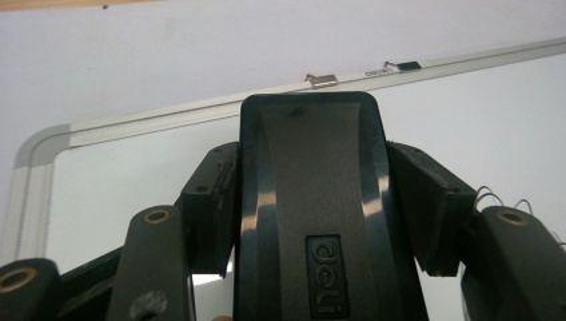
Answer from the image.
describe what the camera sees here A gripper's black fingers hold a dark deli-branded object in front of a framed whiteboard, with small clips on the board's top edge.
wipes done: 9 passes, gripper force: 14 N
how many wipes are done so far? 9 passes
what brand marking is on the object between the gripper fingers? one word deli
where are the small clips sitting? on the whiteboard's top frame
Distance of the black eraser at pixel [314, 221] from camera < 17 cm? yes
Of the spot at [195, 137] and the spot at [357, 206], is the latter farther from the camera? no
